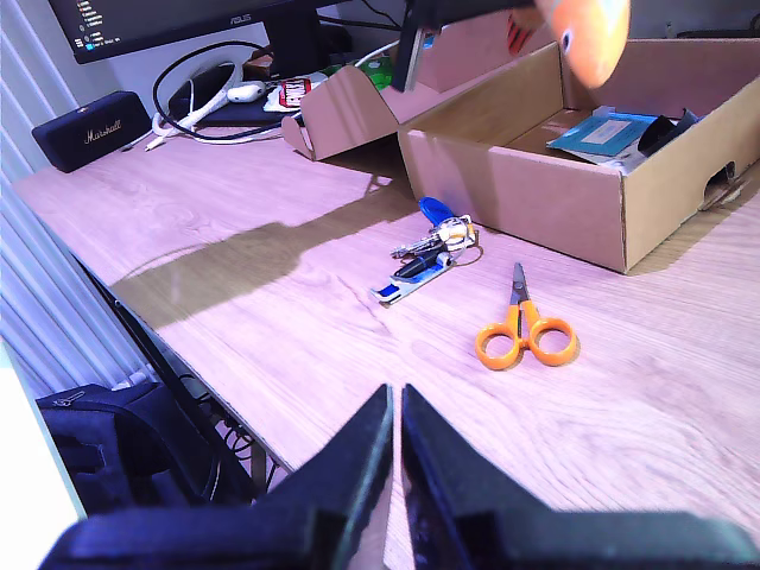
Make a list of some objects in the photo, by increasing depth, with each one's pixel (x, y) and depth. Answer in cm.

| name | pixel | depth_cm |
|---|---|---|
| orange scissors | [520, 299] | 32.9 |
| cardboard box | [481, 152] | 36.6 |
| bunch of keys | [456, 233] | 39.4 |
| blue booklet | [610, 133] | 46.8 |
| cardboard box | [346, 112] | 50.1 |
| black Marshall speaker | [70, 141] | 85.8 |

